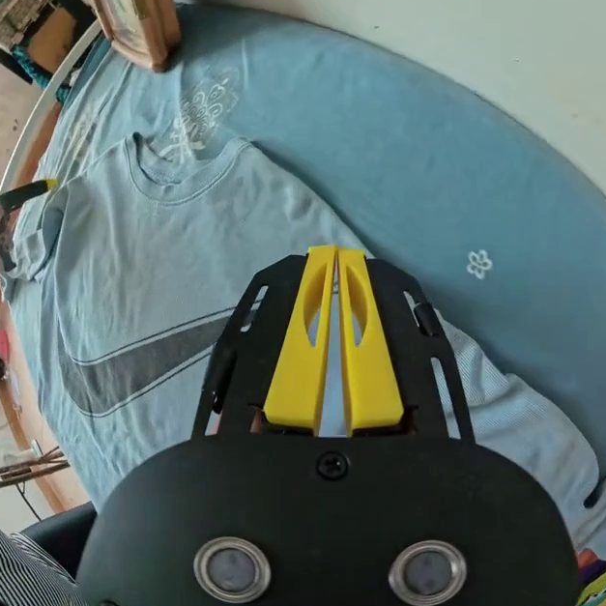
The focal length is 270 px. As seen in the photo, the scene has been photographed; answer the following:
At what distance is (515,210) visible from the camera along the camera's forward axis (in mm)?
196

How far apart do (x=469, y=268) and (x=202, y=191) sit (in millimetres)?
316

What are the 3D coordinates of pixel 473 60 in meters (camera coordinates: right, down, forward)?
(0.174, -0.247, 0.166)

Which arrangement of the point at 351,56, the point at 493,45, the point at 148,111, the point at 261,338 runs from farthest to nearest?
the point at 148,111 → the point at 351,56 → the point at 493,45 → the point at 261,338

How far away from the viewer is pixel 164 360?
35.0 centimetres

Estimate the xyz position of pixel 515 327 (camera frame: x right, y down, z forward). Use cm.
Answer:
(20.1, 3.1, 20.8)

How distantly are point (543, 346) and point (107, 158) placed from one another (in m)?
0.71

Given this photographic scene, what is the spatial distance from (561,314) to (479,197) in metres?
0.15

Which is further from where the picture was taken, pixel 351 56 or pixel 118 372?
pixel 118 372

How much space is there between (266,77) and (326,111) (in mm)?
119

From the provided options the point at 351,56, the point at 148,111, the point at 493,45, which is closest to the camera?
the point at 493,45

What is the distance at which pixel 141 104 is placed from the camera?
0.38 m

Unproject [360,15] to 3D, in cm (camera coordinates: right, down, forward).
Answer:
(6.1, -34.9, 20.2)

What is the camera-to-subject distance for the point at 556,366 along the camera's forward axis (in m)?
0.19

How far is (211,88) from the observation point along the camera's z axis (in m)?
0.31

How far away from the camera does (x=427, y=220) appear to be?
22.8cm

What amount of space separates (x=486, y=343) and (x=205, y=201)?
35.1 centimetres

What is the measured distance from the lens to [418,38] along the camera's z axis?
0.608 ft

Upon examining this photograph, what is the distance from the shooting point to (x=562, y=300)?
0.19m

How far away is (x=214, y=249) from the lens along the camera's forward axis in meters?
0.31

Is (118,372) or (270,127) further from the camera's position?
(118,372)

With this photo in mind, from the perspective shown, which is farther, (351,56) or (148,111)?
(148,111)

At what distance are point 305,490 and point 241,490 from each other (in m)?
0.01
